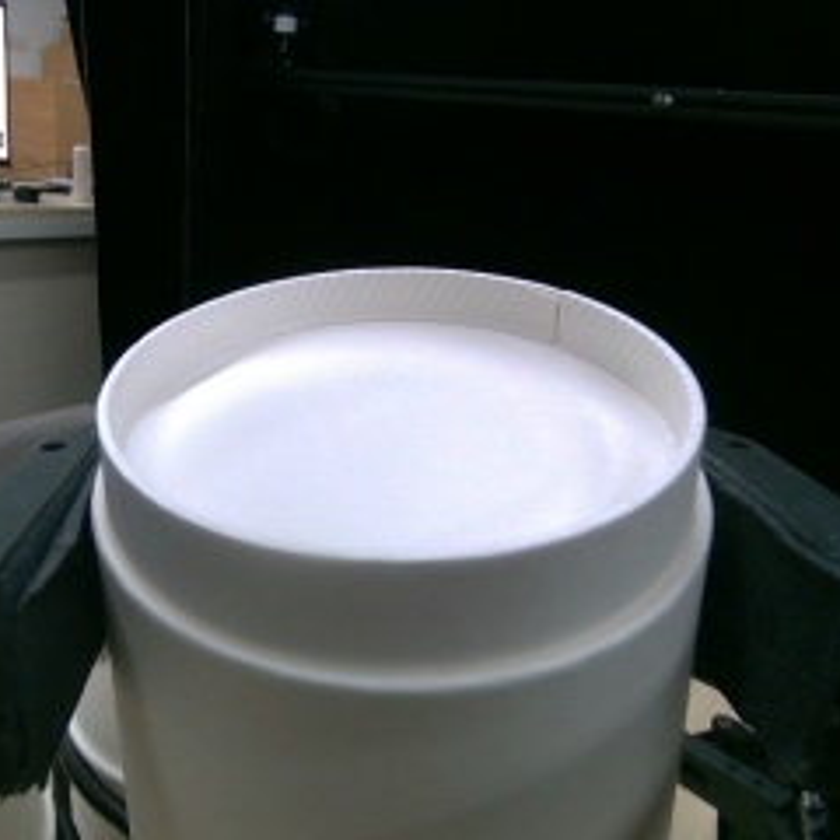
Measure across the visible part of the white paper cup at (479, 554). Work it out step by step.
Physical span ≈ 6.0 cm
Opposite edges: (103, 554), (705, 554)
Span in pixels = 705 - 103 = 602 px
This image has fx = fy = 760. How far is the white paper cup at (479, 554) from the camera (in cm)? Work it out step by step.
Distance = focal length * physical span / span in pixels = 760 * 6.0 / 602 = 7.6 cm
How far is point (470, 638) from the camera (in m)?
0.06
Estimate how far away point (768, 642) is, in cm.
8.0
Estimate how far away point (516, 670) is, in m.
0.06
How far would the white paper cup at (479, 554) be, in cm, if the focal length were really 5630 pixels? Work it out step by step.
Distance = focal length * physical span / span in pixels = 5630 * 6.0 / 602 = 56.1 cm
